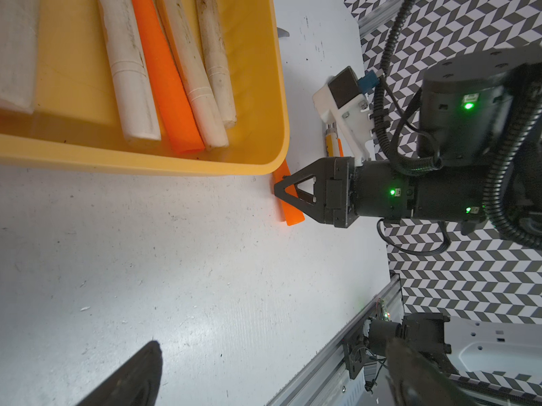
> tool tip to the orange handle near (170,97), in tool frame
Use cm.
Left: 7.4 cm / up: 8.2 cm / forward: 15.6 cm.
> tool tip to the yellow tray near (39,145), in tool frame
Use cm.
Left: 8.6 cm / up: 6.9 cm / forward: 2.9 cm.
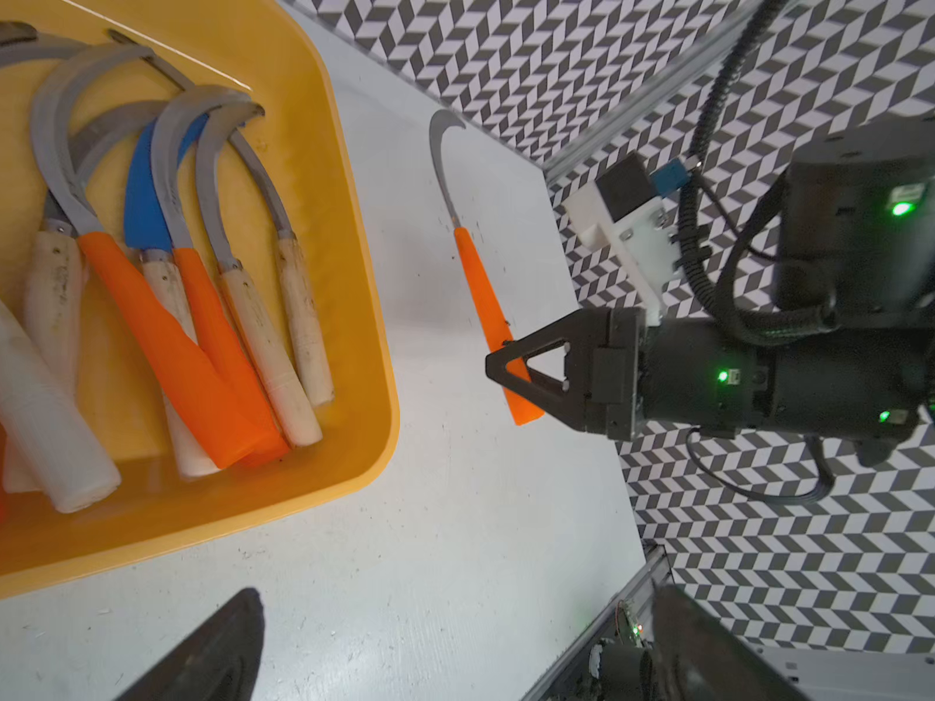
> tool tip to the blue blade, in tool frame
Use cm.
Left: 18.3 cm / up: 4.8 cm / forward: 20.4 cm.
